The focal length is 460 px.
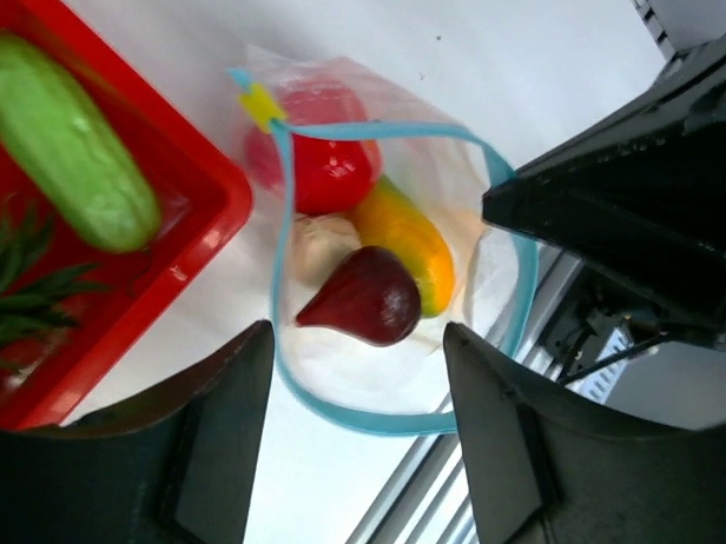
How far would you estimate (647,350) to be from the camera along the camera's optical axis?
48.3cm

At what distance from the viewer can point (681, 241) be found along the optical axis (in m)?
0.130

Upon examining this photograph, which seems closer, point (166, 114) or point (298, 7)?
point (166, 114)

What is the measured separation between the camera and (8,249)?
20.7 cm

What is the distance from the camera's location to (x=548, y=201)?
0.152m

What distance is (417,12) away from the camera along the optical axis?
1.178 feet

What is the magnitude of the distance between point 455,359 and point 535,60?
37.6 cm

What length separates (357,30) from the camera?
34.0cm

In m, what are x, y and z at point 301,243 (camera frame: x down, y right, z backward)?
(-0.016, -0.034, -0.257)

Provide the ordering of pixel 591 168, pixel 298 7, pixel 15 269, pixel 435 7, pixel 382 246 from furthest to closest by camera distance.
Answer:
pixel 435 7 → pixel 298 7 → pixel 382 246 → pixel 15 269 → pixel 591 168

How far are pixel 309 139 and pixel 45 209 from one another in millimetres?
150

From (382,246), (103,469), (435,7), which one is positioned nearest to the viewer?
(103,469)

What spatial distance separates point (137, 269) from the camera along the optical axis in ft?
0.885

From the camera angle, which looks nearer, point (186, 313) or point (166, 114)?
point (166, 114)

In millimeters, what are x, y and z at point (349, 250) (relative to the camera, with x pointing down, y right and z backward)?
(-12, -8, -260)

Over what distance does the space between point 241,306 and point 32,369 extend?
4.78 inches

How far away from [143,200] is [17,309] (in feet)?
0.261

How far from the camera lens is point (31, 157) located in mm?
229

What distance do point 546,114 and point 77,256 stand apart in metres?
0.391

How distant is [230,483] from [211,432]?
0.020 m

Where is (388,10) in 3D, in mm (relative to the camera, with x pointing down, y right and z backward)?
(-200, 19, -349)

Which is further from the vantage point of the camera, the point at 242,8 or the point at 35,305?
the point at 242,8

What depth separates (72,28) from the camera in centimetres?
20.6
